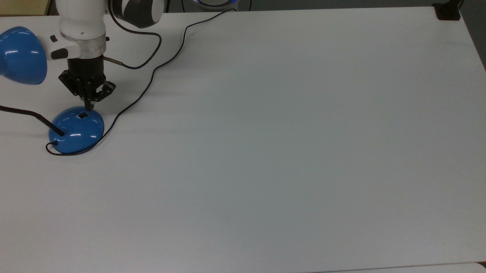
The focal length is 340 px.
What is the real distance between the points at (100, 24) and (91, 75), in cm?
12.3
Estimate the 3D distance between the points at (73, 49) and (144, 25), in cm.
15.0
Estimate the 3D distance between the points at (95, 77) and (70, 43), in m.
0.114
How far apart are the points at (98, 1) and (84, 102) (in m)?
0.285
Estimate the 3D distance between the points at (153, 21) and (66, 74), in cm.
25.0
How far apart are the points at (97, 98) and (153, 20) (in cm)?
24.2
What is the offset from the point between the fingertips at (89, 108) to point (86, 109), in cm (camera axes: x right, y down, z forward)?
-0.3, 0.2, -1.3
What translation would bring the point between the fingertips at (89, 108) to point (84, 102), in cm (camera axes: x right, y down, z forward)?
-0.1, -1.2, -2.6
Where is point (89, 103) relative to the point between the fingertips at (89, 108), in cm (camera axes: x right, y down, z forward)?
1.2, -1.1, -2.8
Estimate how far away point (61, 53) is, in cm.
67.1
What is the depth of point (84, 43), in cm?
67.5
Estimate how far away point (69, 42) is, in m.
0.667
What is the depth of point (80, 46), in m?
0.677
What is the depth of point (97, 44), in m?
0.694
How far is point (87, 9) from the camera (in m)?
0.628
